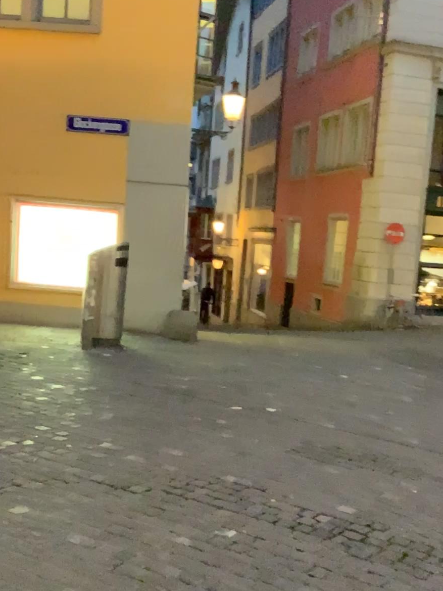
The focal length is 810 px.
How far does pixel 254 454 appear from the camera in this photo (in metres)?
4.90

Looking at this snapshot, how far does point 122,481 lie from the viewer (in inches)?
168

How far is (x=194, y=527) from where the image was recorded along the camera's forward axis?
11.9 feet

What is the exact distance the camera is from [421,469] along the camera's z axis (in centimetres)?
477

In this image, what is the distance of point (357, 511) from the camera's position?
13.0 ft

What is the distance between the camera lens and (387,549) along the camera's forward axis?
3.48 m

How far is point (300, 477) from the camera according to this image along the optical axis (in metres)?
4.48

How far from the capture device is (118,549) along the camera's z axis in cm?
331
